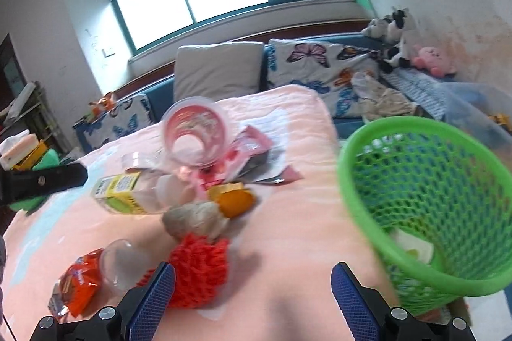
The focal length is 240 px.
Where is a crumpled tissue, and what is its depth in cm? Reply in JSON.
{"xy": [194, 218], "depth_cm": 20.6}
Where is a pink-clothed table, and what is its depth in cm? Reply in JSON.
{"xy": [251, 338], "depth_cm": 15.8}
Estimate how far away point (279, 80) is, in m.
1.076
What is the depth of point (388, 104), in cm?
82.8
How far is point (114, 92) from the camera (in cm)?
148.5
